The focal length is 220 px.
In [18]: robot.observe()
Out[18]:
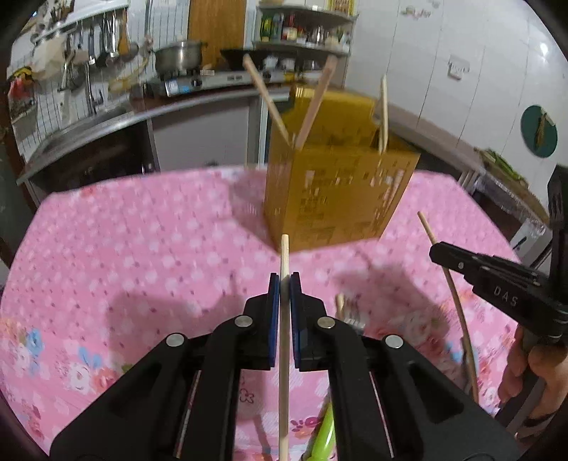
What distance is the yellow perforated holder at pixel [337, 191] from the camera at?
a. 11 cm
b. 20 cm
b.

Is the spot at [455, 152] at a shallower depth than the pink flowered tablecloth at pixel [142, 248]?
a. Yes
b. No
b.

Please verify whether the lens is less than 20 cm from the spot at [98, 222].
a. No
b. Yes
a.

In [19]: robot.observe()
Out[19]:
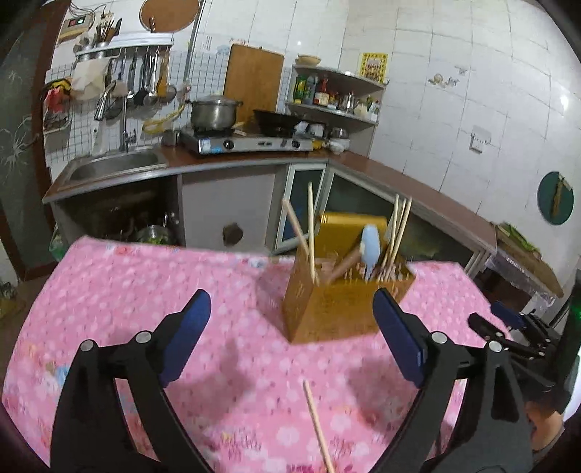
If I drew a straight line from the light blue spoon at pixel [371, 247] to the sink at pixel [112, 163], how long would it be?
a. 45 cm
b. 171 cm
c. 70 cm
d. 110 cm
d.

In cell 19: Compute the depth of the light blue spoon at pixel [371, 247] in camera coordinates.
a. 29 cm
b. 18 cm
a.

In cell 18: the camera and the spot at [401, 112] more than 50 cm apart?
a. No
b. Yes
b.

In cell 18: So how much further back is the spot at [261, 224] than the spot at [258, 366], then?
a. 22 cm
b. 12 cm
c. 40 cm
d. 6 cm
a.

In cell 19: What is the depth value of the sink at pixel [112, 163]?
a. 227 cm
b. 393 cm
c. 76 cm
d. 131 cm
c.

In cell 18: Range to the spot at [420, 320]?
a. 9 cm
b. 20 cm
b.

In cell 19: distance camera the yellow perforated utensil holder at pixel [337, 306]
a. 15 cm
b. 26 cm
b.

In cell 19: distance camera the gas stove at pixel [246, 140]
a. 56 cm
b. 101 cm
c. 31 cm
b.

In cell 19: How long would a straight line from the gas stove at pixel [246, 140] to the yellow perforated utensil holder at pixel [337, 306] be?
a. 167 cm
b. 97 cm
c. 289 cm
b.

